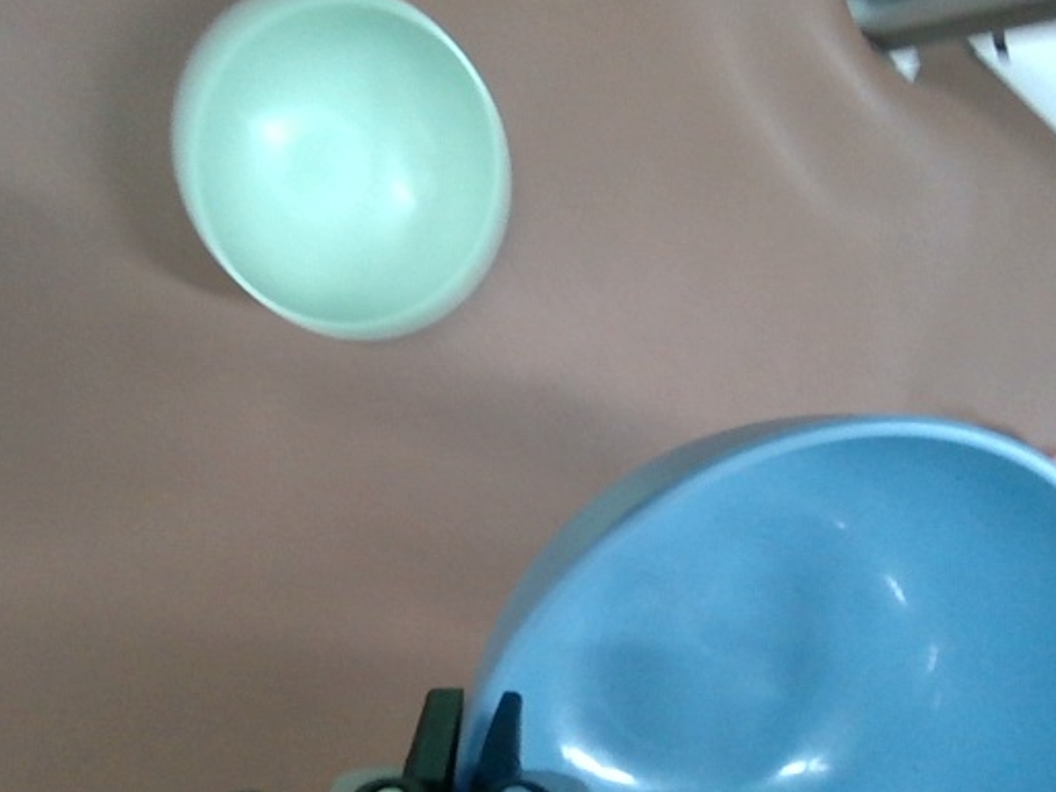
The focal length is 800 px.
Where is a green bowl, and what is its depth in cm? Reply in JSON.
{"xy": [343, 161], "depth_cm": 36.7}
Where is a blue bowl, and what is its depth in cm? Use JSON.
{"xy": [861, 640], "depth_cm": 18.9}
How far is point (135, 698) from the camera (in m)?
0.404
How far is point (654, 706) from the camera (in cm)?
19.5
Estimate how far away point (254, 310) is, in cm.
37.9
